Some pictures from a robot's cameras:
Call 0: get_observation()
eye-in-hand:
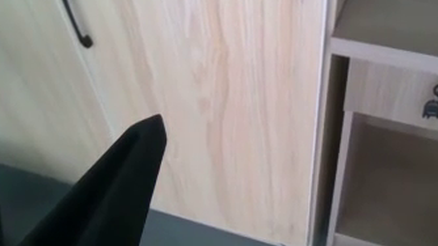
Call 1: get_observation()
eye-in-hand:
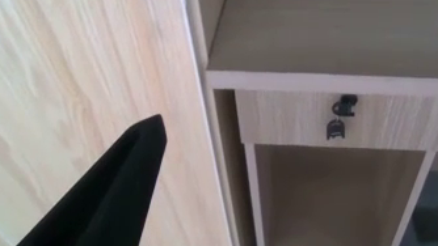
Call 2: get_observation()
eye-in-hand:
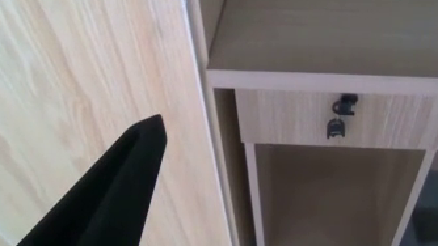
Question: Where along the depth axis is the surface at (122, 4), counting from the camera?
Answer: ~47.3 cm.

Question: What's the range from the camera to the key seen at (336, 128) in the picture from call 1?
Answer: ~54.5 cm.

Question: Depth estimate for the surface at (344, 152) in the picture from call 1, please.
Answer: ~111.3 cm.

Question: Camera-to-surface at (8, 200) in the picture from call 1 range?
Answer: ~78.6 cm.

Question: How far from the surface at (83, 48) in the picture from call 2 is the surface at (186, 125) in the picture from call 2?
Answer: ~15.6 cm.

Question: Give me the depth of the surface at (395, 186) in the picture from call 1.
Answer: ~79.6 cm.

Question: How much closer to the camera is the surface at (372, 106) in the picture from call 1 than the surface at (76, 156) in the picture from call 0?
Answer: 58.2 cm.

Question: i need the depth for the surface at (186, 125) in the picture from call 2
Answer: ~59.2 cm.

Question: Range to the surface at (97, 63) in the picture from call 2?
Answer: ~53.5 cm.

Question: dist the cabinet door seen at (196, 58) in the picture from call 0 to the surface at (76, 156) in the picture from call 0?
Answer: ~54.1 cm.

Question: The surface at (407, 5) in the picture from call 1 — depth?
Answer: ~58.0 cm.

